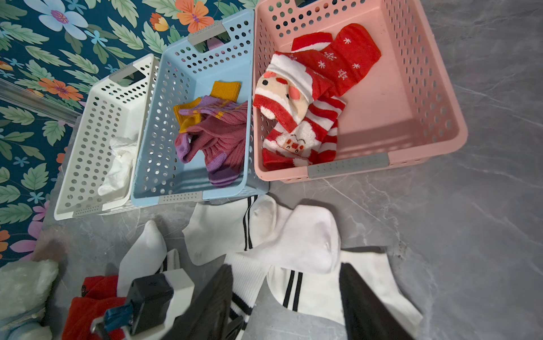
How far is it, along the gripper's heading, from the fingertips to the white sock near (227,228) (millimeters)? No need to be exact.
~173 mm
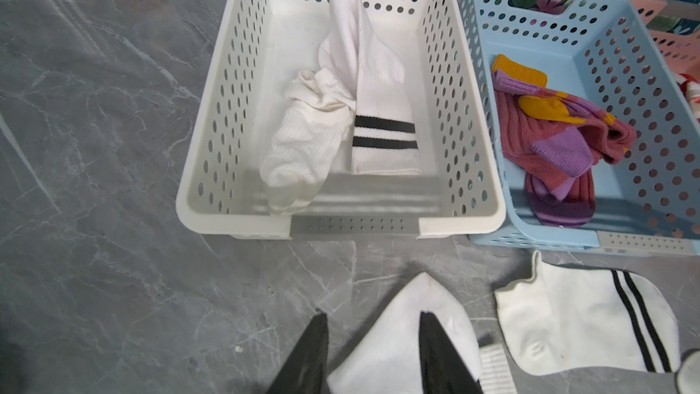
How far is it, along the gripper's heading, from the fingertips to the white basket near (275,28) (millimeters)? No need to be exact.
~302 mm
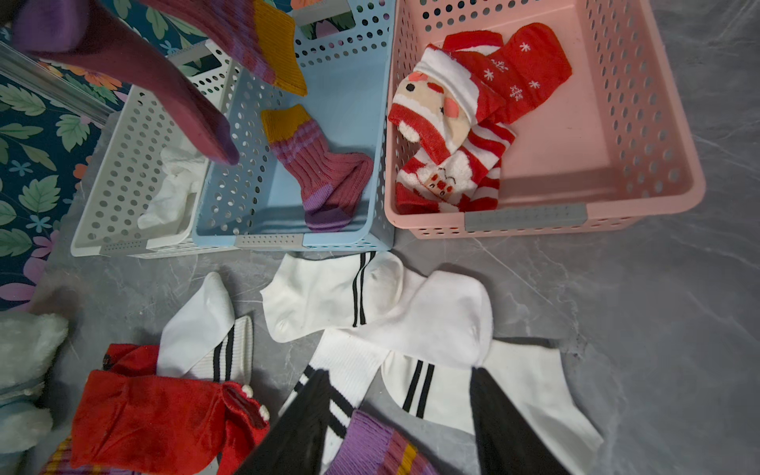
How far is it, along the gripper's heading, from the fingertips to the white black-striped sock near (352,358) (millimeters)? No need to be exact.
~130 mm
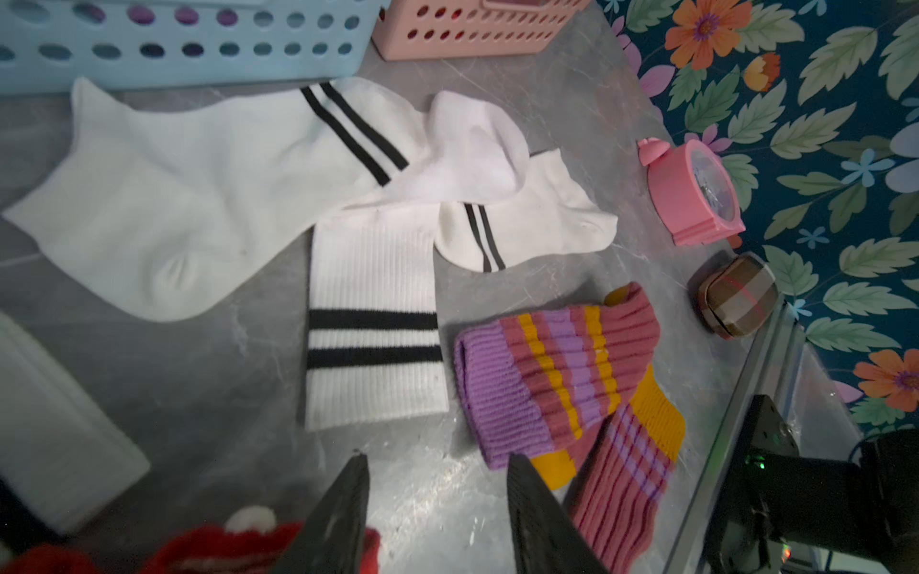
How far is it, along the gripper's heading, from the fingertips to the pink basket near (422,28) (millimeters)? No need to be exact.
~212 mm
